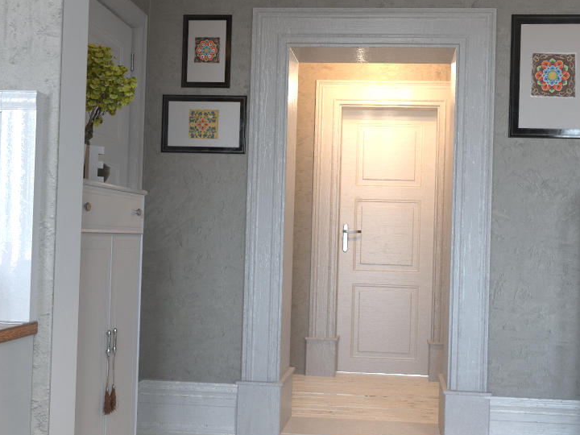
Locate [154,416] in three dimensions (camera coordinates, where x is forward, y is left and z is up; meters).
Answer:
(4.08, 0.77, -1.12)

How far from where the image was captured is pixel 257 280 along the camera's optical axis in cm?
401

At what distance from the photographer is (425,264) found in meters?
5.83

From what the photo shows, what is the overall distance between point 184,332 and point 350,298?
84.0 inches

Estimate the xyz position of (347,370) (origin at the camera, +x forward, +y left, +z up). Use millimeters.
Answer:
(5895, -479, -1276)

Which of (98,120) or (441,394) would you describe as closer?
(98,120)

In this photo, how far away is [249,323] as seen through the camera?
4005mm

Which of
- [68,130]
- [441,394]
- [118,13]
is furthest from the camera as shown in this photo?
[441,394]

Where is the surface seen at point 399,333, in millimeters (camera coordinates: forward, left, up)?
(5844, -910, -963)

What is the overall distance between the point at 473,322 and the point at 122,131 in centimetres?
212

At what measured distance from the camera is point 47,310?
2111 millimetres

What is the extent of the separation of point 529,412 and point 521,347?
0.35 metres

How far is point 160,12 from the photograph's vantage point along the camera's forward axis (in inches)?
164

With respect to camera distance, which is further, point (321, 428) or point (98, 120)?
point (321, 428)

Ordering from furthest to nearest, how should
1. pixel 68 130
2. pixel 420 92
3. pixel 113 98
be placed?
pixel 420 92
pixel 113 98
pixel 68 130

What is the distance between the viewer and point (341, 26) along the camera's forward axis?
3.98 metres

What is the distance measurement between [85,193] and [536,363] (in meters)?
2.59

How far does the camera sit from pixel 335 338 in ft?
18.7

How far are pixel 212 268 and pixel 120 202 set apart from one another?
143 centimetres

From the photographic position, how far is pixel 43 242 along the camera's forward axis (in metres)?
2.12

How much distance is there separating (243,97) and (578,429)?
2.58 meters

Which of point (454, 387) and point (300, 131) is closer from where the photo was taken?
point (454, 387)

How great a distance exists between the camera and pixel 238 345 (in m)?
4.03
